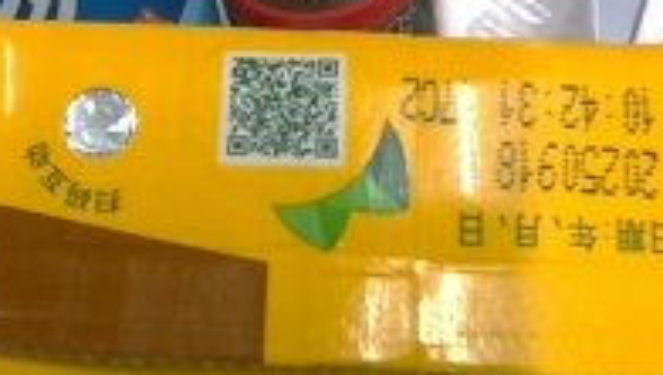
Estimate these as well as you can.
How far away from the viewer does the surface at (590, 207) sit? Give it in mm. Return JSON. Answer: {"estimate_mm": 77}
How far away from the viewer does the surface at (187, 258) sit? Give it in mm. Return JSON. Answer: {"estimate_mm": 72}
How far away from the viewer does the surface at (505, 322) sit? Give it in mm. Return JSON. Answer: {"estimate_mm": 73}
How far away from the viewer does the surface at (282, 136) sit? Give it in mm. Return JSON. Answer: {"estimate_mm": 76}
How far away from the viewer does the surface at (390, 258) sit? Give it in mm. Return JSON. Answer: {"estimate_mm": 74}
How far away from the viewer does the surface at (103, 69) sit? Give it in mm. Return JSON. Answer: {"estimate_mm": 75}
